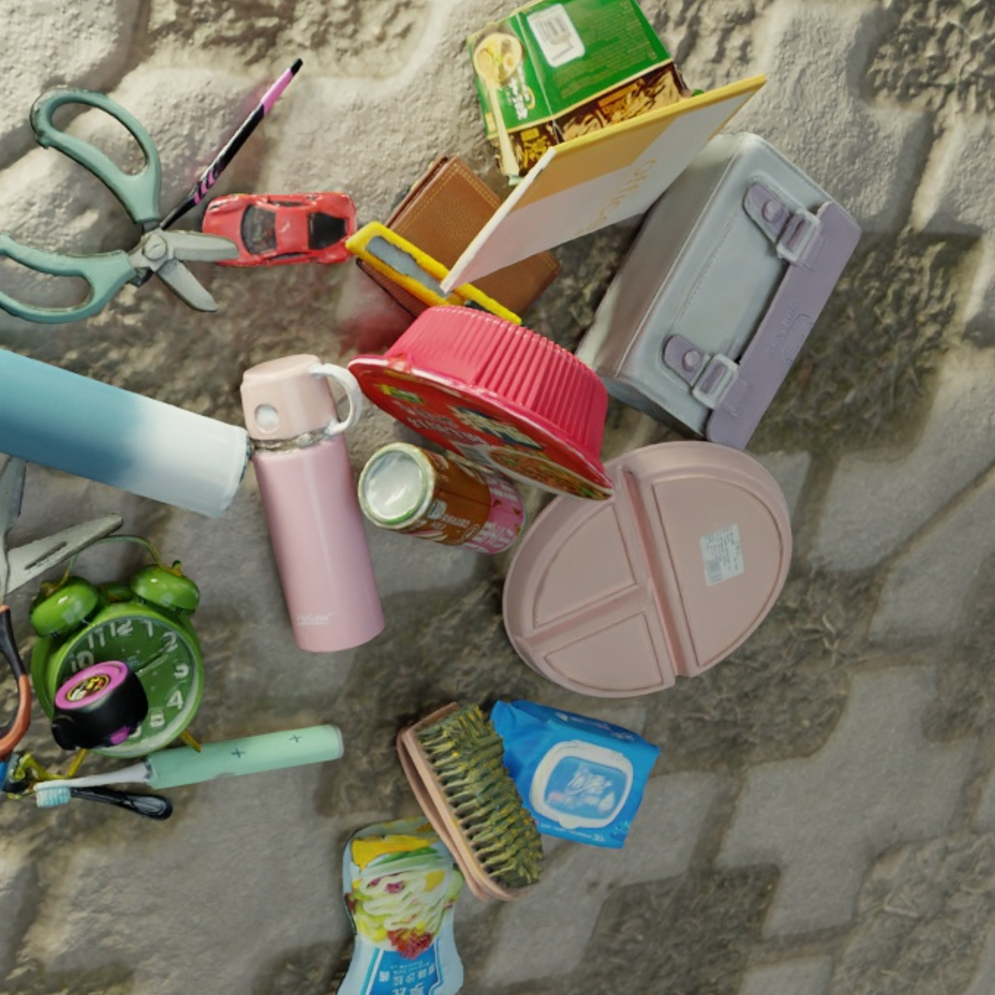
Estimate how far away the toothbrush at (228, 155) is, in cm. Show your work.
Opposite edges: (303, 61), (164, 230)
True size parallel to the image plane ~ 14.3 cm
Size in the image = sqrt((303 - 164)**2 + (230 - 61)**2) = 219 px
Focal length ~ 1340 px
Depth = focal length * true size / size in the image = 1340 * 14.3 / 219 = 87.5 cm
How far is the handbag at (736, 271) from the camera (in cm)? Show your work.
Opposite edges: (788, 160), (651, 416)
True size parallel to the image plane ~ 21.2 cm
Size in the image = sqrt((788 - 651)**2 + (416 - 160)**2) = 290 px
Depth = focal length * true size / size in the image = 1340 * 21.2 / 290 = 98.0 cm
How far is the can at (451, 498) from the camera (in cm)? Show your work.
Opposite edges: (359, 475), (521, 529)
True size parallel to the image plane ~ 11.7 cm
Size in the image = sqrt((521 - 359)**2 + (529 - 475)**2) = 171 px
Depth = focal length * true size / size in the image = 1340 * 11.7 / 171 = 91.7 cm
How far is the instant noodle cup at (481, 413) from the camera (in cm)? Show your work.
Opposite edges: (348, 365), (608, 477)
True size parallel to the image plane ~ 18.6 cm
Size in the image = sqrt((608 - 348)**2 + (477 - 365)**2) = 283 px
Depth = focal length * true size / size in the image = 1340 * 18.6 / 283 = 88.1 cm
